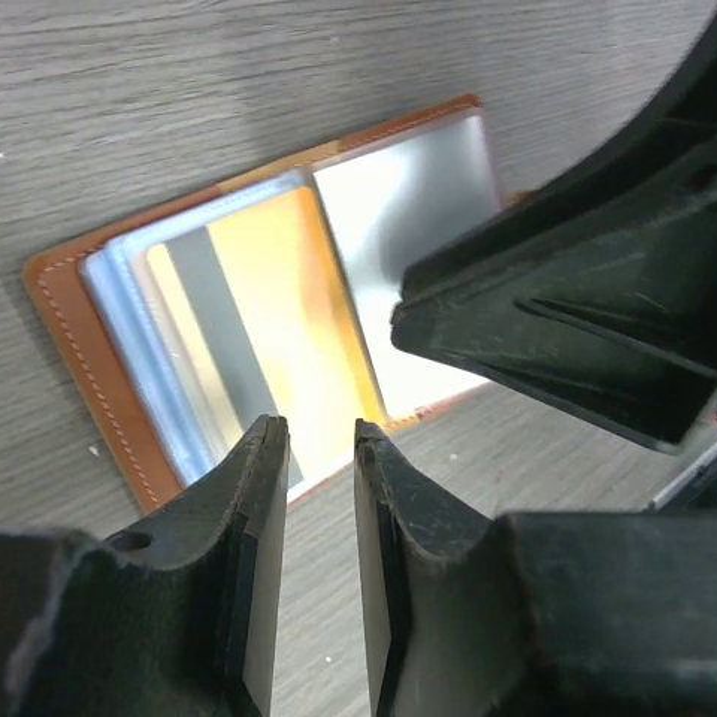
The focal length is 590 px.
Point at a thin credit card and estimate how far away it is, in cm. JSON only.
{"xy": [259, 320], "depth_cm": 17.5}
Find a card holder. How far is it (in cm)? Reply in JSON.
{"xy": [53, 277], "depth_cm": 14.6}
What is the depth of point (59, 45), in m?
0.141
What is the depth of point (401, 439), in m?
0.226
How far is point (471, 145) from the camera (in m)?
0.213
